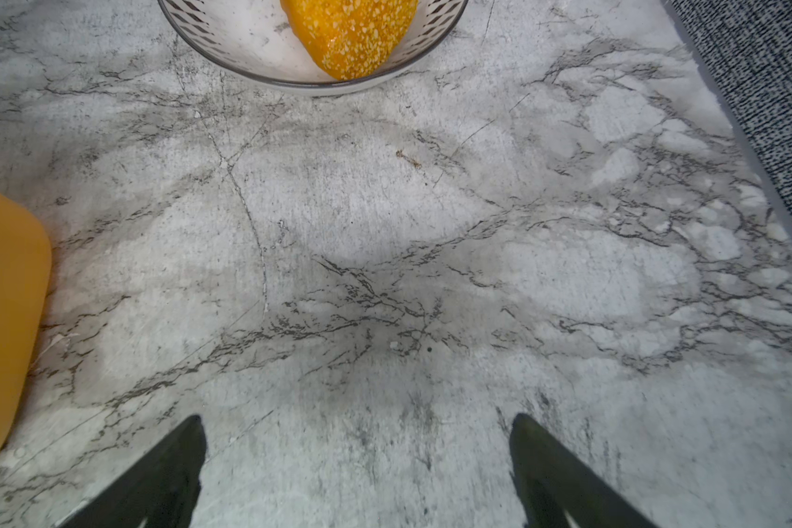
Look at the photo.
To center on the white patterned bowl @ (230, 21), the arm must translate left.
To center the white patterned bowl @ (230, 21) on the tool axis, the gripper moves 9.5 cm to the left and 12.8 cm up.
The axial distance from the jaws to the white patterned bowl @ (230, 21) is 21.3 cm.
